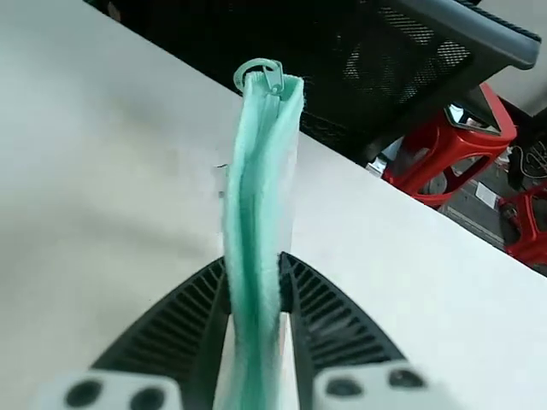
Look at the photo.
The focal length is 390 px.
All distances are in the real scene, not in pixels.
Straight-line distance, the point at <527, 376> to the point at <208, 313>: 0.383 m.
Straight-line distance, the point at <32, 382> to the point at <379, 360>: 0.234 m.
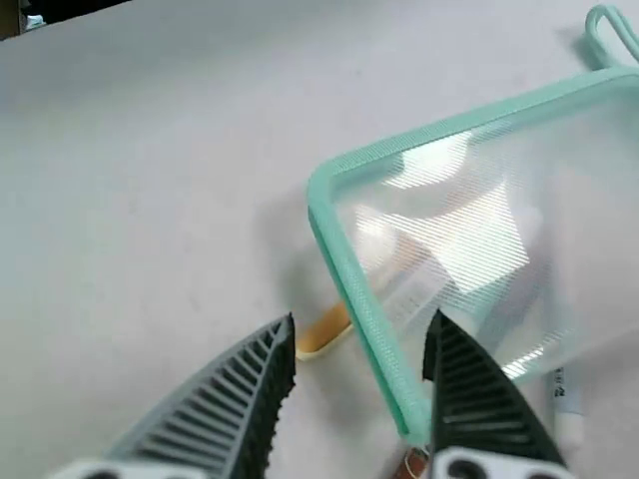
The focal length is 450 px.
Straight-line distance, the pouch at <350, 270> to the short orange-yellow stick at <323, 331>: 0.048 m.
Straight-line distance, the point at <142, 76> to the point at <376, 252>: 0.169 m.
